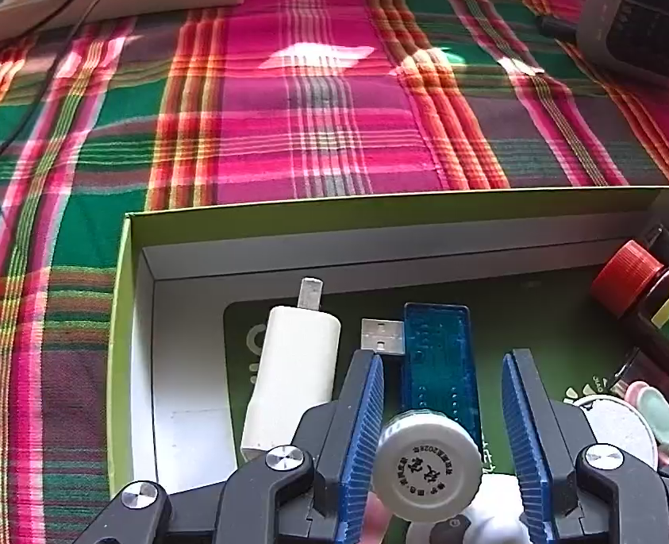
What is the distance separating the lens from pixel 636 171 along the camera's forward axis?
0.764 feet

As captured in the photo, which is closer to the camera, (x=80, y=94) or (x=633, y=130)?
(x=80, y=94)

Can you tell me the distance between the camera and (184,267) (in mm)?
164

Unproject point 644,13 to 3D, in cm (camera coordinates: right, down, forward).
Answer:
(20.2, -17.6, 24.7)

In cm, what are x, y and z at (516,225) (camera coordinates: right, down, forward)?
(6.7, -1.7, 17.1)

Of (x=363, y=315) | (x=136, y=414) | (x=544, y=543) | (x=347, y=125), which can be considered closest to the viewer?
(x=544, y=543)

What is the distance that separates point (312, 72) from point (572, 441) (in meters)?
0.229

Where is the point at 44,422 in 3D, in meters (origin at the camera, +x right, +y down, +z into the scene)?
(-0.100, 0.050, 0.138)

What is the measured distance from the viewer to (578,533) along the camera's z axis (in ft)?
0.207

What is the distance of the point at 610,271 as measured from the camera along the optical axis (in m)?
0.159

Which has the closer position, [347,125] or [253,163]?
[253,163]

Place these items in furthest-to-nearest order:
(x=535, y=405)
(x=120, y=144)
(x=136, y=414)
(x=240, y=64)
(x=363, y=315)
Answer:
(x=240, y=64)
(x=120, y=144)
(x=363, y=315)
(x=136, y=414)
(x=535, y=405)

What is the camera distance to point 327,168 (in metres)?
0.210

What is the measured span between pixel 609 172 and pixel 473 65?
104mm

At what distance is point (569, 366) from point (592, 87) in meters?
0.215

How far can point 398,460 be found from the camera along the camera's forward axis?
10.3 centimetres

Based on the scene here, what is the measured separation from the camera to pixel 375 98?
241mm

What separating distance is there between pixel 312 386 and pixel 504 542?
0.206 feet

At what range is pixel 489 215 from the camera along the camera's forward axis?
0.166 metres

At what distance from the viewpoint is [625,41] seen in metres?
0.267

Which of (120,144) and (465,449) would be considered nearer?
(465,449)

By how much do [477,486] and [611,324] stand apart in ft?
0.358

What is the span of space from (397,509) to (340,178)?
0.141m
